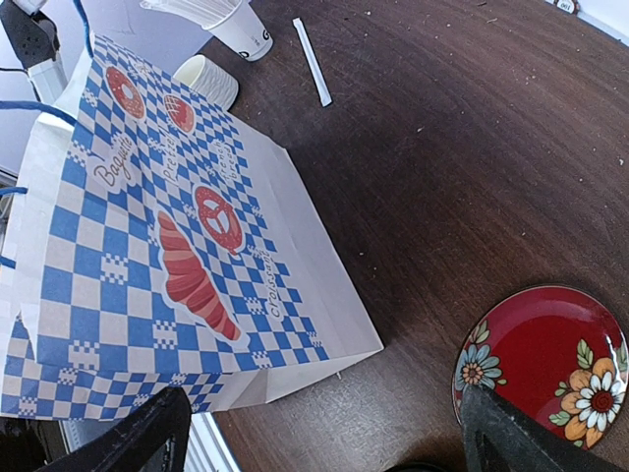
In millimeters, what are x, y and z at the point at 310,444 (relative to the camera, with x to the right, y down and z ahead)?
(-10, 220, 300)

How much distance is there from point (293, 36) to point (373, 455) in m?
0.609

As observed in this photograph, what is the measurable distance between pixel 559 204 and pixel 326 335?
0.242 meters

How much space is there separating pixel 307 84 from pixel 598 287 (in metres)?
0.438

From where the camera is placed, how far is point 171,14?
62.0cm

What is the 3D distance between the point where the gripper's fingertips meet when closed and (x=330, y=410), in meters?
0.244

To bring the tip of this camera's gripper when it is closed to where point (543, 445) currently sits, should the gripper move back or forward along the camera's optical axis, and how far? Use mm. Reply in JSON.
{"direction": "back", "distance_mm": 39}

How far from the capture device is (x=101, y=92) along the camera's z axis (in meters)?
0.147

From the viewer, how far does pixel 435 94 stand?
34.8 cm

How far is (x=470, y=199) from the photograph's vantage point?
11.80 inches

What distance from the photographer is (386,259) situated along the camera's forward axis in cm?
32.3

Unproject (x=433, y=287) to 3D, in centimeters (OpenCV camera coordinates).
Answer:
(10.6, 5.0, 29.4)

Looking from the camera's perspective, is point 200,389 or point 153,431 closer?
point 153,431

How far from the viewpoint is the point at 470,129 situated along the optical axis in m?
0.318

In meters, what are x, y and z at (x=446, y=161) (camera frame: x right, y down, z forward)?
(0.131, -0.074, 0.322)

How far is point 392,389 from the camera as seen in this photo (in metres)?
0.283

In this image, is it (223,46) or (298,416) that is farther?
(223,46)

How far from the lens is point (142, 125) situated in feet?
0.607

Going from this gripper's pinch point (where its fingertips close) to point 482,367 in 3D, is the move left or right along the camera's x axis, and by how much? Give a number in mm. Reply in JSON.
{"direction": "right", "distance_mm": 136}

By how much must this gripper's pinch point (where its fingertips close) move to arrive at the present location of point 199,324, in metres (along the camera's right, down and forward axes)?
(-0.056, -0.013, 0.049)

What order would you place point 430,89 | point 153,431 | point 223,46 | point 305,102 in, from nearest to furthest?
1. point 153,431
2. point 430,89
3. point 305,102
4. point 223,46

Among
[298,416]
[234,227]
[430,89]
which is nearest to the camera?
[234,227]

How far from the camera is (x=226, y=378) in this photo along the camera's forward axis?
251 millimetres

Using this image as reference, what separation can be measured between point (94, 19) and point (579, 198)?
0.913m

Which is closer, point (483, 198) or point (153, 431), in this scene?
point (153, 431)

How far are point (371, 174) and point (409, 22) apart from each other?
251 mm

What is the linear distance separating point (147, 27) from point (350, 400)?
0.845 metres
